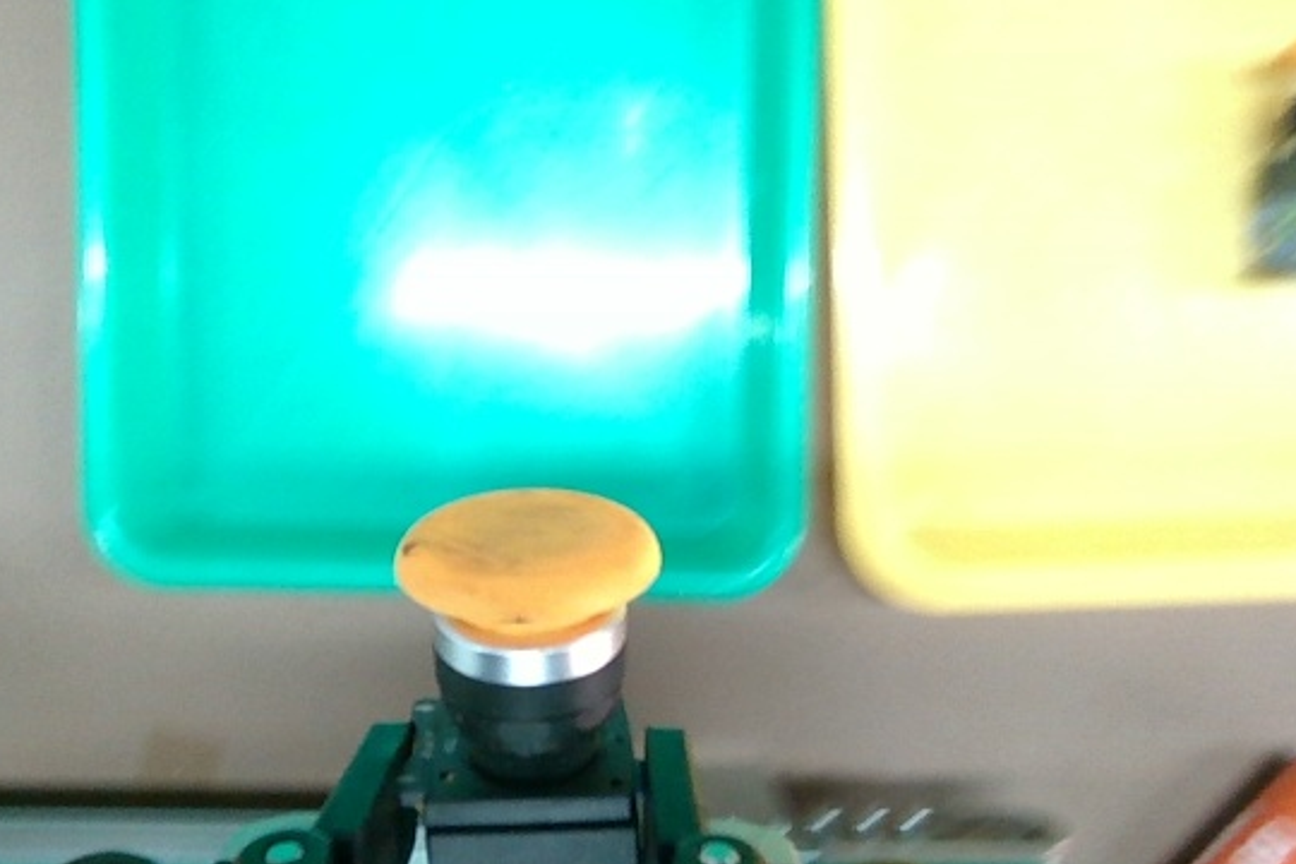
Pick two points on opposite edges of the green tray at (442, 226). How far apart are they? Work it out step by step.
Real size ≈ 25.0 cm
Edge pixels: (78, 231), (812, 231)
Size in the image = 812 − 78 = 734 px
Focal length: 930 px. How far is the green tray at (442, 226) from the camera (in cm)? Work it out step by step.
Distance = focal length × real size ÷ size in the image = 930 × 25.0 ÷ 734 = 31.7 cm
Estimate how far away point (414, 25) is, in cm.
33.1
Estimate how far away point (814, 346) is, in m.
0.33
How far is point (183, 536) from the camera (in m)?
0.34
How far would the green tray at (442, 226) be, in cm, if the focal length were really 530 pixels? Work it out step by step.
Distance = focal length × real size ÷ size in the image = 530 × 25.0 ÷ 734 = 18.1 cm
